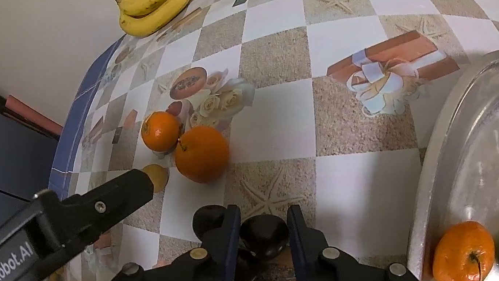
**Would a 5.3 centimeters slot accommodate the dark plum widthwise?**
yes

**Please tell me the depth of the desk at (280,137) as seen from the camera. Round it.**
15 centimeters

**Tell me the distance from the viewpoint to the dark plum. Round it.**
12 centimeters

